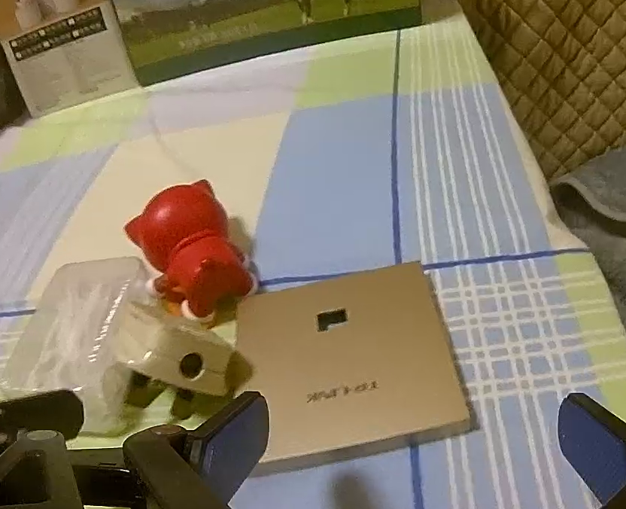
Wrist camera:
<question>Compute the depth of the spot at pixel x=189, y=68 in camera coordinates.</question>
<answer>0.502 m.</answer>
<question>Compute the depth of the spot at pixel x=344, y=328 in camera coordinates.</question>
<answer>0.233 m.</answer>
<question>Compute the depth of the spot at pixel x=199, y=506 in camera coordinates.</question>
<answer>0.073 m.</answer>
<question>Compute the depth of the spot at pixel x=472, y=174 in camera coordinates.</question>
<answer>0.302 m.</answer>
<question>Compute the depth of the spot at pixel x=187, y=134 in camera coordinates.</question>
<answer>0.412 m.</answer>
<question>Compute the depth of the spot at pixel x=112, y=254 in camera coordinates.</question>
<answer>0.323 m.</answer>
